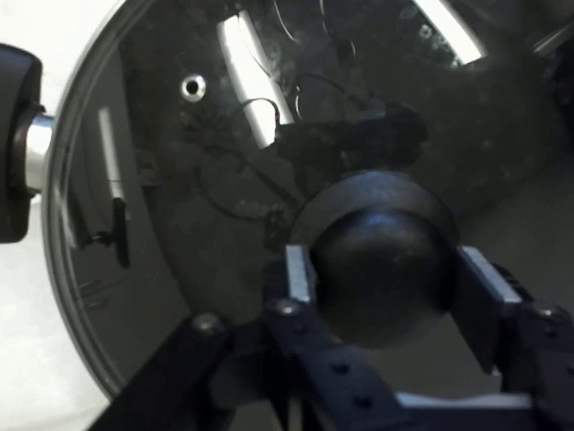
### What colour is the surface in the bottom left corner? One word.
White

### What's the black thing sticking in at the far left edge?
A pan or pot handle

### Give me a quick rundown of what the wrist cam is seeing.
The camera looks down on a glass pot lid with a metal rim, and the gripper's jaws are on either side of its round black knob. Lights and dark shapes are reflected in the glass. Part of a black handle with a metal collar shows at the left edge, over a pale surface.

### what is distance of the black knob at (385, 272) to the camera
156 millimetres

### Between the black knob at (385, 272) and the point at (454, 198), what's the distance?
58 millimetres

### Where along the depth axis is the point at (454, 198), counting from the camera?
197 millimetres

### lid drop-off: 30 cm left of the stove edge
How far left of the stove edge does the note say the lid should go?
The note says 30 cm left of the stove edge.

